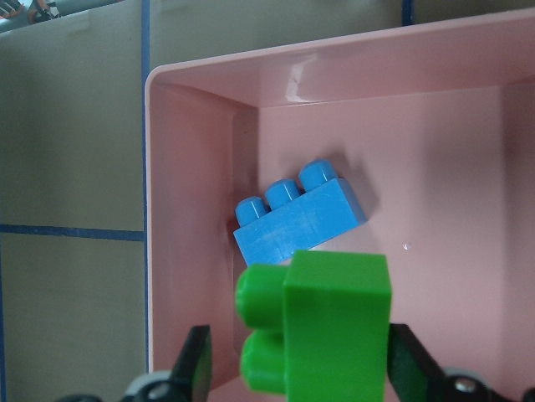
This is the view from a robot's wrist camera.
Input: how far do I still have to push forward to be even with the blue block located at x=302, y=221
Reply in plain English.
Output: Depth-wise, along the approach, the blue block located at x=302, y=221 lies in front of the fingers by 12.9 centimetres.
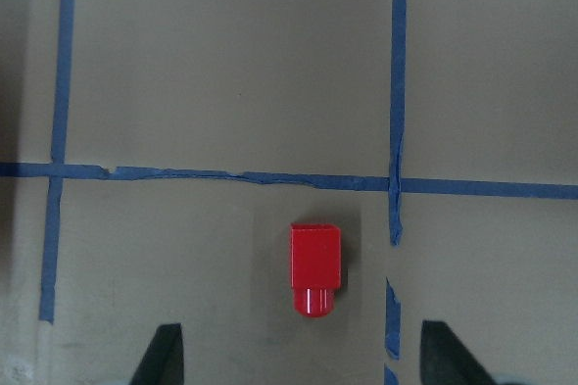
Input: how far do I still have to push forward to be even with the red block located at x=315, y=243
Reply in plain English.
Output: Depth-wise, along the approach, the red block located at x=315, y=243 lies in front of the fingers by 12.5 centimetres.
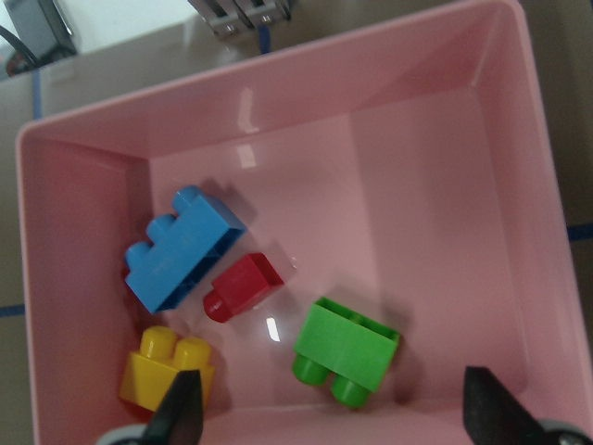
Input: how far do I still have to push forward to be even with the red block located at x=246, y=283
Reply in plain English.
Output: Depth-wise, along the approach, the red block located at x=246, y=283 lies in front of the fingers by 16.2 centimetres.
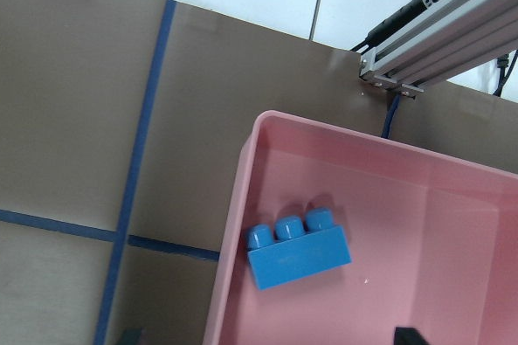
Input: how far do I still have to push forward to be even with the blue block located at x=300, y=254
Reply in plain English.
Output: Depth-wise, along the approach, the blue block located at x=300, y=254 lies in front of the fingers by 21.5 centimetres.
